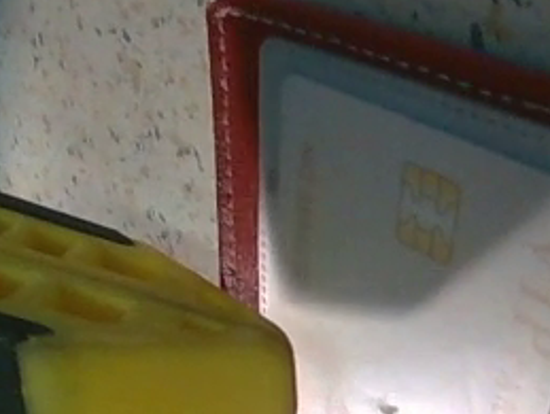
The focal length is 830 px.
What is the depth value of pixel (402,3) (inches)? No need to be exact. Leave out the unit.
4
pixel (119,200) vs pixel (342,264), which is further away
pixel (119,200)
Straight-line distance, pixel (493,357) to pixel (342,264) (inches)? No need to be exact. Leave out the unit.
1
Pixel (281,83) or pixel (37,196): which one is farther away from the camera?
pixel (37,196)
How far back from the lens is pixel (493,357) (inches)? No need to be exact. Leave out the unit.
4
What's the length of the vector from pixel (402,3) to pixel (119,200) (inches)? No need to be exact. Leave out the unit.
4
Estimate the true distance between pixel (449,219) and pixel (37,196). Answer in inches. No need to be exact. Leave out the unit.
6
At what distance from the camera does pixel (449,219) appear (inches)? No need to be exact. Leave out the unit.
4
